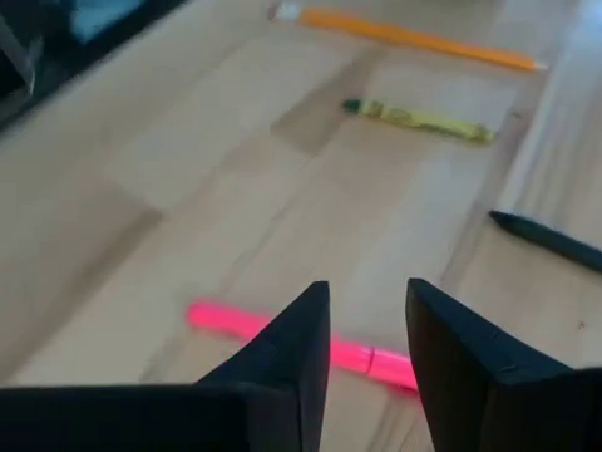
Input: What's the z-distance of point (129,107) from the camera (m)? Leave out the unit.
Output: 0.225
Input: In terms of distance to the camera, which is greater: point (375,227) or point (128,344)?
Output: point (375,227)
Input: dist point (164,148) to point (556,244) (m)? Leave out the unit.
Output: 0.204
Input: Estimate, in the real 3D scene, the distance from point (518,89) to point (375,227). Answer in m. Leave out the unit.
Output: 0.151
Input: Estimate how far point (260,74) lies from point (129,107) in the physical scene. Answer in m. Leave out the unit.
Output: 0.076
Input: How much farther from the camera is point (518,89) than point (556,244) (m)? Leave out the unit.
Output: 0.063
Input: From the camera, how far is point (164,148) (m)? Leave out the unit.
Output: 0.213
